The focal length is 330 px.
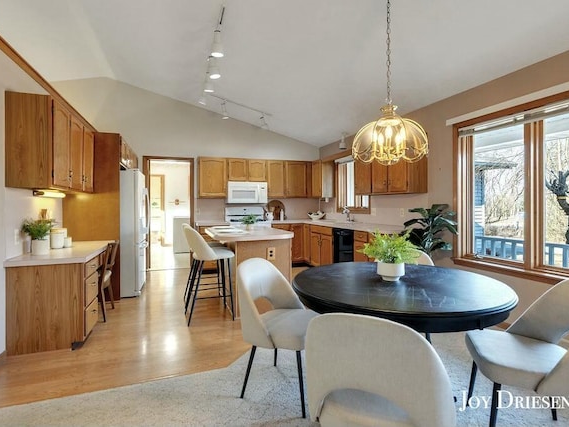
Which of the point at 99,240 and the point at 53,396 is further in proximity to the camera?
the point at 99,240

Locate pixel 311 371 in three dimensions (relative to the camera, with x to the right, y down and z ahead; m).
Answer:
(0.10, 0.59, 1.22)

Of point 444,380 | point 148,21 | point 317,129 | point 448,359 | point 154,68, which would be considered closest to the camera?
point 444,380

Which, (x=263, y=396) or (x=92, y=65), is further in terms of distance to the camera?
(x=92, y=65)

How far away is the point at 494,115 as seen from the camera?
315cm

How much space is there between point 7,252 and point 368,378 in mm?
2958

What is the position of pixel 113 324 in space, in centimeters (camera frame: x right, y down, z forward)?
(-172, 112, 336)

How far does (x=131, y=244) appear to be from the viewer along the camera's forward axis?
4.32 metres

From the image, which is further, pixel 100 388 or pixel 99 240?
pixel 99 240

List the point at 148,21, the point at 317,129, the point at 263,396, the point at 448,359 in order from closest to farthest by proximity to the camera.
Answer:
the point at 263,396
the point at 448,359
the point at 148,21
the point at 317,129

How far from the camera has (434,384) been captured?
3.47 ft

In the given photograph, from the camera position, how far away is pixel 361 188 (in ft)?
16.8

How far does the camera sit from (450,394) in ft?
3.57

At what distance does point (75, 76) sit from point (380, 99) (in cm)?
464

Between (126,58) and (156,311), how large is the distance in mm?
3451

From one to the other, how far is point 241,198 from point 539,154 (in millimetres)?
4553

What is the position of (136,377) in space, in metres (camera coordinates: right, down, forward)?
(-1.03, 1.15, 2.32)

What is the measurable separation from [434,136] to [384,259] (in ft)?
8.70

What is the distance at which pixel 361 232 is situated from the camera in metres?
4.60

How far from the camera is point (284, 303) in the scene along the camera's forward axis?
227 centimetres

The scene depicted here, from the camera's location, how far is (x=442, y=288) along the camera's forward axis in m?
1.73

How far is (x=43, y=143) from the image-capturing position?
9.10 ft

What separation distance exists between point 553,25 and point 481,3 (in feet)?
1.81
